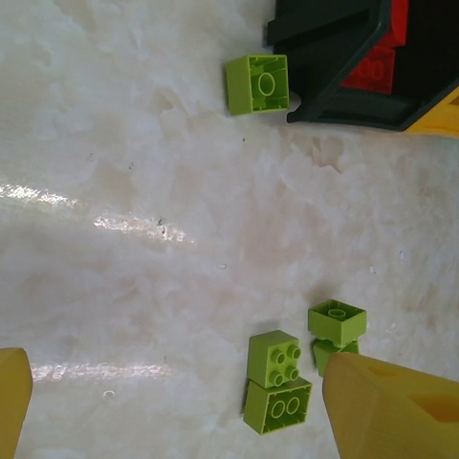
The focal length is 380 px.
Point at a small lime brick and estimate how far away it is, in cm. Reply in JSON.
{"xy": [338, 322], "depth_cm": 28.0}
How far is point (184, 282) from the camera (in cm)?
23.6
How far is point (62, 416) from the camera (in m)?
0.206
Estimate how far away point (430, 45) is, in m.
0.255
